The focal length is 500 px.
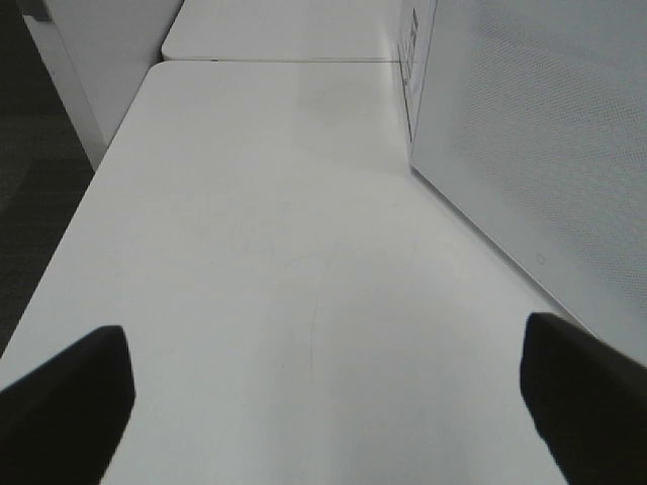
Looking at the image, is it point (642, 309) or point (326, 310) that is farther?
point (326, 310)

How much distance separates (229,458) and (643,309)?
0.296m

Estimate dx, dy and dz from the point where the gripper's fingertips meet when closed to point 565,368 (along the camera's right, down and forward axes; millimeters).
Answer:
(49, -2, -19)

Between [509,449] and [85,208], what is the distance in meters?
0.432

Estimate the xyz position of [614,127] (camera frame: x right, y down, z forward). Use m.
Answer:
(0.178, -0.057, 0.307)

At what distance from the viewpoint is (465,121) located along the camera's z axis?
42.8 centimetres

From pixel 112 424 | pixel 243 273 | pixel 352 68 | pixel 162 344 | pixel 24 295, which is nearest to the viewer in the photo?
pixel 112 424

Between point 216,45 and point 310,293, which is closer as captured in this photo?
point 310,293

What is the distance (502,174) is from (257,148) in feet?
0.895

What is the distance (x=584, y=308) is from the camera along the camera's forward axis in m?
0.391

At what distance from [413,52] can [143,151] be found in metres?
0.319

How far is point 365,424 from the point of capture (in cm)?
35.4

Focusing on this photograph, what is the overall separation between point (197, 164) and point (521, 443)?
1.316 ft

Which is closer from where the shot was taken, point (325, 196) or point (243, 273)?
point (243, 273)

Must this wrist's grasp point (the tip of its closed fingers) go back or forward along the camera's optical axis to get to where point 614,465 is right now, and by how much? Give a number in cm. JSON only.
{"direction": "back", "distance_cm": 3.3}

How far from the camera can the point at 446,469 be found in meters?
0.333

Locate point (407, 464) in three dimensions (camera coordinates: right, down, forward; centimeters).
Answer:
(5.7, 16.3, 33.6)

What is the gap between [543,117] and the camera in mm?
353

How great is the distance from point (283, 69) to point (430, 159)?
281 millimetres

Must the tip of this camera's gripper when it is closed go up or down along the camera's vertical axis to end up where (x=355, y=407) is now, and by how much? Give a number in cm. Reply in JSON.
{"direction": "down", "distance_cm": 10.3}

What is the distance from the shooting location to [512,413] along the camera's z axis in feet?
1.173

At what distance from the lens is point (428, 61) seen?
0.444m

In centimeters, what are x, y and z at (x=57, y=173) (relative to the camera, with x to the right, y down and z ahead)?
(-84.4, -15.1, 160.6)

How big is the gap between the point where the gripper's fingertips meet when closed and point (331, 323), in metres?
0.294

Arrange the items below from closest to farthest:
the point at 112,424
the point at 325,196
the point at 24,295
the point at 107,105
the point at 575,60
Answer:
1. the point at 112,424
2. the point at 575,60
3. the point at 325,196
4. the point at 107,105
5. the point at 24,295

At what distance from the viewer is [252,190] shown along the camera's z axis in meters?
0.518

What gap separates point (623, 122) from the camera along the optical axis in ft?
0.989
